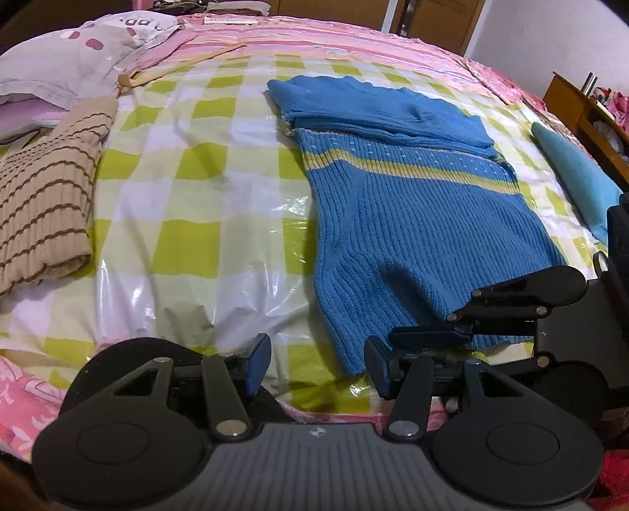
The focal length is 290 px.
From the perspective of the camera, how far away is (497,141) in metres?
0.435

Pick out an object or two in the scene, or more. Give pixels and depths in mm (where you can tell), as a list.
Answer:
- beige ribbed knit (43, 197)
- blue sweater (412, 220): 262 mm

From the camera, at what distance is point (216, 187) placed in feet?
0.855

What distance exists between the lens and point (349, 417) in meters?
0.185

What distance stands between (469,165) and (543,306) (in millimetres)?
264

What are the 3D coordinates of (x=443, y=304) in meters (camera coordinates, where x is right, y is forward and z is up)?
(0.096, 0.207, -0.025)

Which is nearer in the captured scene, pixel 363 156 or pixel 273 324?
pixel 273 324

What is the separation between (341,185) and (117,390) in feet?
0.791

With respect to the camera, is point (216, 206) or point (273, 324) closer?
point (273, 324)

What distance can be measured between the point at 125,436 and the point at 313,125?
336mm

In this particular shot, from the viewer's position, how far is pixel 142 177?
0.254m

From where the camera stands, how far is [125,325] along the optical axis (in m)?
0.184

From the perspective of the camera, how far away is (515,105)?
0.642m

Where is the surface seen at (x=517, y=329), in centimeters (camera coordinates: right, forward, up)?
(12.7, 15.0, -3.7)

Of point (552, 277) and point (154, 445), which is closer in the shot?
point (154, 445)

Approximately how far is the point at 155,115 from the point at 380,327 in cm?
38.2

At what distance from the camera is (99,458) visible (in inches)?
1.53

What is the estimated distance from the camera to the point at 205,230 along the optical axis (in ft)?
0.768
